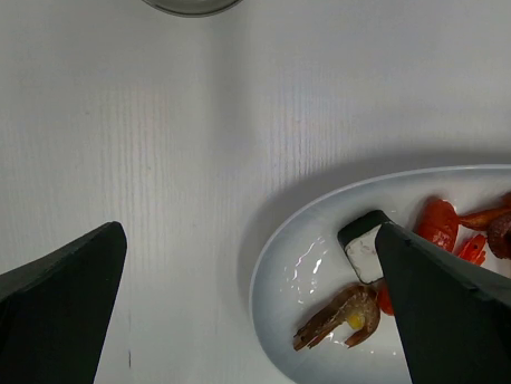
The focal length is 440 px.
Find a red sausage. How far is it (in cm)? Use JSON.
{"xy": [437, 226], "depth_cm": 30.9}
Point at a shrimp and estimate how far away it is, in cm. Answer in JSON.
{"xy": [353, 306], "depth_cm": 33.0}
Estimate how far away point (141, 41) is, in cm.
29.4
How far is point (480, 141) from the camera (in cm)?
32.7
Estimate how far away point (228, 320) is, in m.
0.343
